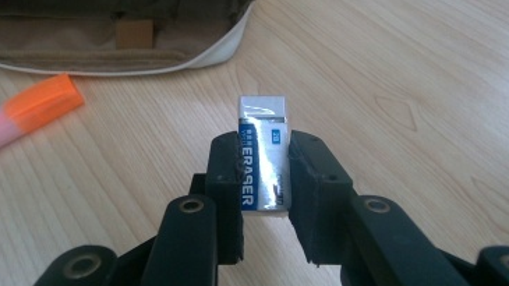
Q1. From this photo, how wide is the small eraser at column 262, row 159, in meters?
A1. 0.013 meters

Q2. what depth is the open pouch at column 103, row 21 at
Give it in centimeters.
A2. 21.8 centimeters

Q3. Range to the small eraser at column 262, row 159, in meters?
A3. 0.089 meters

